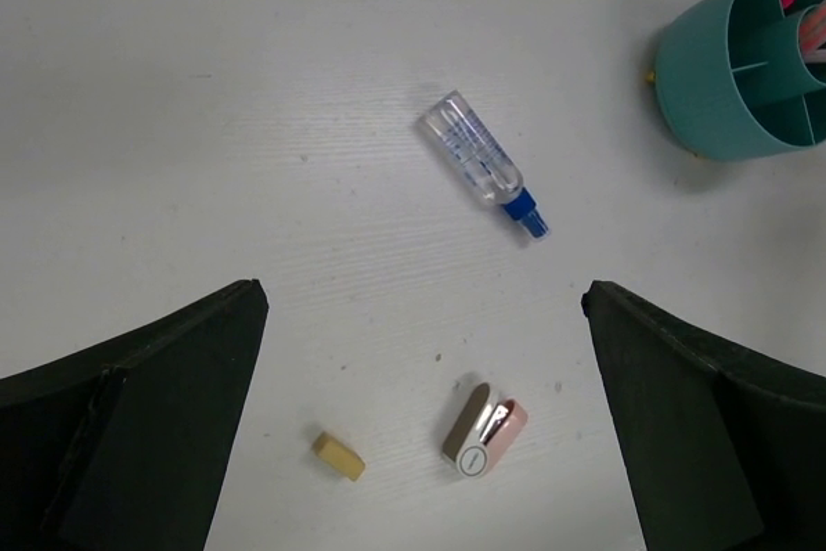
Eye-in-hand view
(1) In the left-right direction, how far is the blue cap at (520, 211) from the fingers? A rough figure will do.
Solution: right by 63 millimeters
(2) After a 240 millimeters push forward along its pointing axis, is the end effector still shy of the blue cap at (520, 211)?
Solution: no
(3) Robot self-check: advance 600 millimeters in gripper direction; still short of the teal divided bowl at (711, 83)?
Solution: no
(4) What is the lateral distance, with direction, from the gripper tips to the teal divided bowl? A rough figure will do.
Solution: right by 214 millimeters
